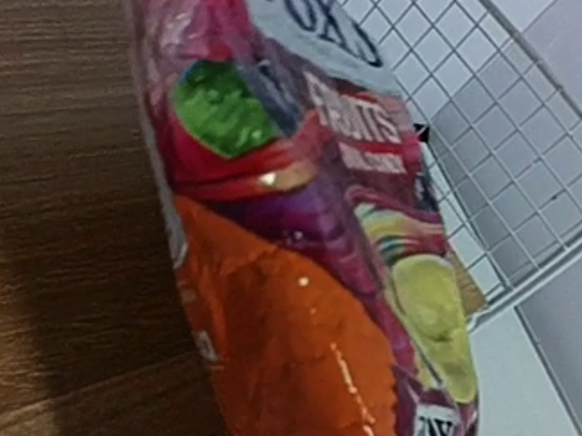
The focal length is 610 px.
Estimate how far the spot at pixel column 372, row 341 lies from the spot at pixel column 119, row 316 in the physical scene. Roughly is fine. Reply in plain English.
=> The segment joining the spot at pixel column 119, row 316 and the spot at pixel column 372, row 341 has a length of 9 centimeters.
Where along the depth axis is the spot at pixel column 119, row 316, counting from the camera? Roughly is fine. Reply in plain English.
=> The range from the camera to the spot at pixel column 119, row 316 is 14 centimeters.
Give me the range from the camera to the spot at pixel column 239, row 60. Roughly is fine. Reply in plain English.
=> The distance between the camera and the spot at pixel column 239, row 60 comes out to 6 centimeters.
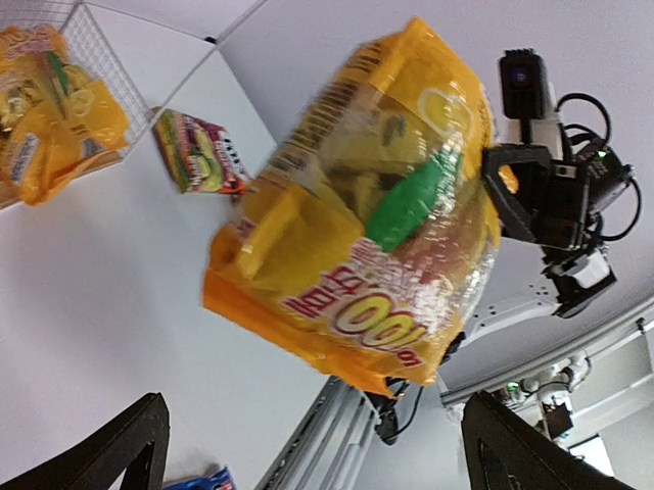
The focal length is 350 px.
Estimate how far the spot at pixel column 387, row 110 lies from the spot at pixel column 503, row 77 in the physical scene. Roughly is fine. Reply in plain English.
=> The segment joining the spot at pixel column 503, row 77 and the spot at pixel column 387, row 110 has a length of 16 centimeters.
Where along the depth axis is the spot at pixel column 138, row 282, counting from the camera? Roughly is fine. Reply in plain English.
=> The range from the camera to the spot at pixel column 138, row 282 is 30 centimeters.
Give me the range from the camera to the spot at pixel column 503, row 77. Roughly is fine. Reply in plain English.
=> The distance between the camera and the spot at pixel column 503, row 77 comes out to 22 centimeters.
